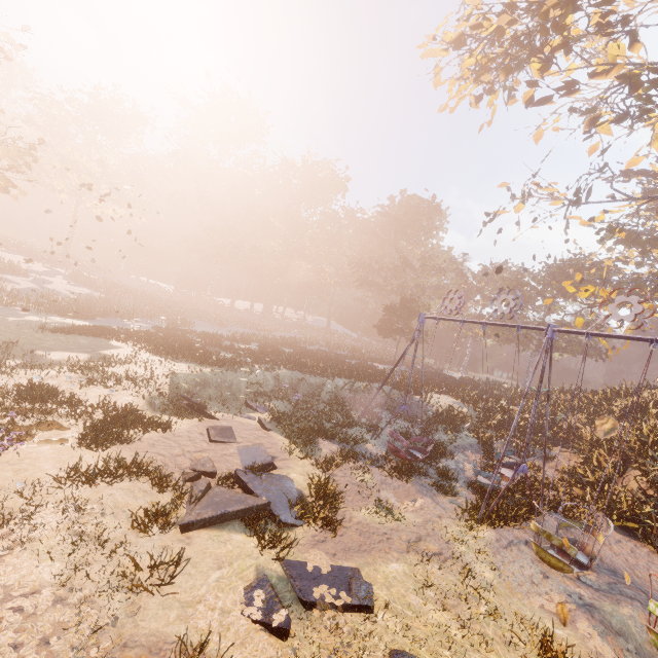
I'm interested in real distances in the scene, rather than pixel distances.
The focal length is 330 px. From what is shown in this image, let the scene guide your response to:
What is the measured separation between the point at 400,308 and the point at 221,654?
37.2m

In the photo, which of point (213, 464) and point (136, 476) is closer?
point (136, 476)

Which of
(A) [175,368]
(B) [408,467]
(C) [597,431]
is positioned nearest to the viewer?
(C) [597,431]

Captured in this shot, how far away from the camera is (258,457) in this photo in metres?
11.1

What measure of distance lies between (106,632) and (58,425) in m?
7.33

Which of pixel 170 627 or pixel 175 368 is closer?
pixel 170 627

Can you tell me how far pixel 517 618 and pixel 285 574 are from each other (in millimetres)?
4733

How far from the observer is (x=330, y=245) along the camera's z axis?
2660 inches

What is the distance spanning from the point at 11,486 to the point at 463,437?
17638 mm

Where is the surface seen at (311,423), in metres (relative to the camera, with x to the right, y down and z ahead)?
(-0.87, 4.55, 15.92)

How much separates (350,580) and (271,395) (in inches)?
543

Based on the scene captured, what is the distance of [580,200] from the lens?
17.0 metres

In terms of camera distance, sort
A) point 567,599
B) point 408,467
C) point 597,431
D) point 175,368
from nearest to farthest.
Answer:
point 597,431
point 567,599
point 408,467
point 175,368

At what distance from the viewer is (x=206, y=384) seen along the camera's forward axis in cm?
1708

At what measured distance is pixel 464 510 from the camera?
1049 centimetres

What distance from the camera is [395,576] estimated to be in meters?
6.93

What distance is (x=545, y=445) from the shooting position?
10.7 m

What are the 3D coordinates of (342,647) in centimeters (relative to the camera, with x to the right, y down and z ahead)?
(22, 498, 515)

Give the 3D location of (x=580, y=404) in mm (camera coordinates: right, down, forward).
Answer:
(16821, 5057, 22016)

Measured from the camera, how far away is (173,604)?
17.6 feet

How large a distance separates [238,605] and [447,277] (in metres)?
54.4

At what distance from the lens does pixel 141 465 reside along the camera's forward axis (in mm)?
8305

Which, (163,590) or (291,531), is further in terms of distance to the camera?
(291,531)
